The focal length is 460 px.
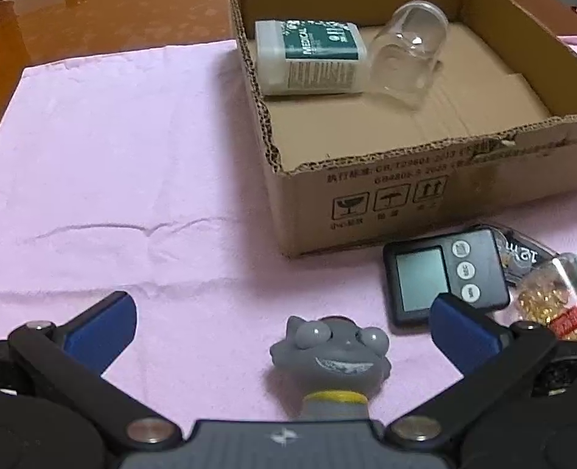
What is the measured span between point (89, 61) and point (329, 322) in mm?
362

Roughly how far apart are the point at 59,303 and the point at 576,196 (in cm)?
37.1

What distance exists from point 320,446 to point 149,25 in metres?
0.495

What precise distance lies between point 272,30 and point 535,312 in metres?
0.271

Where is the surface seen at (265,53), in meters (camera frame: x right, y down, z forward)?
(-0.016, -0.129, 0.307)

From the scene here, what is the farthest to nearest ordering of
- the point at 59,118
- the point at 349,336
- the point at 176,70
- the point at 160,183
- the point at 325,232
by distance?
1. the point at 176,70
2. the point at 59,118
3. the point at 160,183
4. the point at 325,232
5. the point at 349,336

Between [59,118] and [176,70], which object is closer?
[59,118]

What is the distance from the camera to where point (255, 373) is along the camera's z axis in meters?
0.231

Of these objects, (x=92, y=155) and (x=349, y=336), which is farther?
(x=92, y=155)

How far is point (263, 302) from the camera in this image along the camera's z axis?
257mm

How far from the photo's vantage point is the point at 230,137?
1.100 ft

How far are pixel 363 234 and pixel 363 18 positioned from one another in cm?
25.6

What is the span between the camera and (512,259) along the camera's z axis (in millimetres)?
259

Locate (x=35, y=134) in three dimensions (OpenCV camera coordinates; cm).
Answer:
(-22.0, -8.2, 34.3)

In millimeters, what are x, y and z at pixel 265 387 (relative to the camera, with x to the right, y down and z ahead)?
(-12, 80, 227)

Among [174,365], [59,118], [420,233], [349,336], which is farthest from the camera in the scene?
[59,118]

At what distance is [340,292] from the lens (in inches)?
10.24

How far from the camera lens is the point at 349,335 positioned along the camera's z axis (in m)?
0.208

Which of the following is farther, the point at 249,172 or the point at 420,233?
the point at 249,172

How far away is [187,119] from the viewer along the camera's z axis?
348 millimetres

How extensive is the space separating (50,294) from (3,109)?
0.235 m

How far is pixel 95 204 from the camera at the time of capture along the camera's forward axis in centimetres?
29.8

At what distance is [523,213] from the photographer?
0.952 ft
